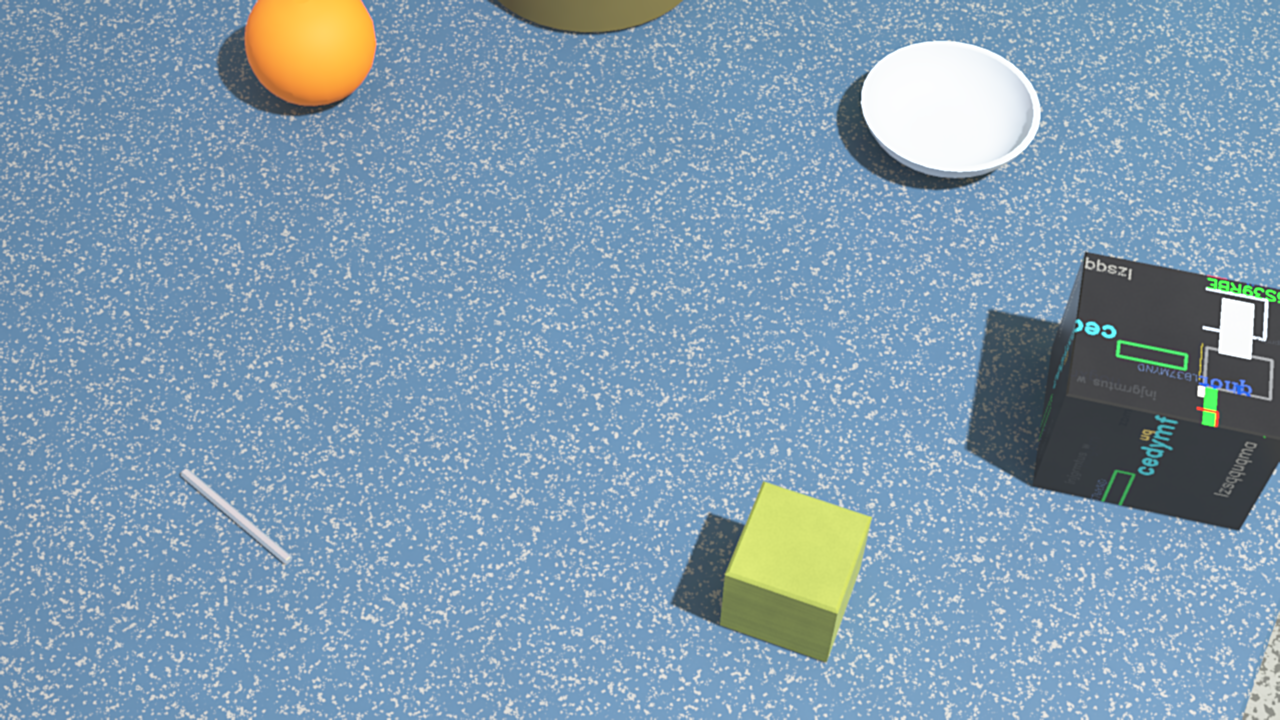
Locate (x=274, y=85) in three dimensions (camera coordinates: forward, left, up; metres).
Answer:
(0.852, 0.181, 0.136)

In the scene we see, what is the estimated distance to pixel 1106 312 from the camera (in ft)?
2.355

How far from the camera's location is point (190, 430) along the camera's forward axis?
2.517 ft

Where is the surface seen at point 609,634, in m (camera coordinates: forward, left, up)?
(0.711, 0.013, -0.113)

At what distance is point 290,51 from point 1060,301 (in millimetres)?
389

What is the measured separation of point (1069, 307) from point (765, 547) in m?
0.184

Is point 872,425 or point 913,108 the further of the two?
point 913,108

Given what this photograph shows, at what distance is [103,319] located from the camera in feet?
2.633

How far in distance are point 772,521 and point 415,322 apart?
0.211 metres

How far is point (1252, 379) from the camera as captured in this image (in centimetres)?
69.9

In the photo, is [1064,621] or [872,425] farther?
[872,425]

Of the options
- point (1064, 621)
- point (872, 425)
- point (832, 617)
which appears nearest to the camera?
point (832, 617)

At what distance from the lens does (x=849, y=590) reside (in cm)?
69.8

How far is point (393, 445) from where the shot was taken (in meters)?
0.763

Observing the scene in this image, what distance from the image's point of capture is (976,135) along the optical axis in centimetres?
86.8

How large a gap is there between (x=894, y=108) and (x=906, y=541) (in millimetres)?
248

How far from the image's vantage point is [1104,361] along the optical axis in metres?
0.703
